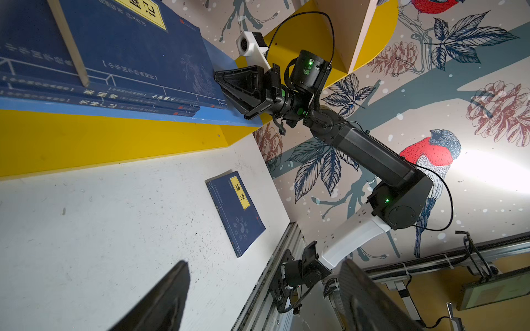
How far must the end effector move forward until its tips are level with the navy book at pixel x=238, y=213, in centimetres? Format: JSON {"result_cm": 32.7}
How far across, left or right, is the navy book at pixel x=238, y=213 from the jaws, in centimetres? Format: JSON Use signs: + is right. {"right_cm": -6.4}
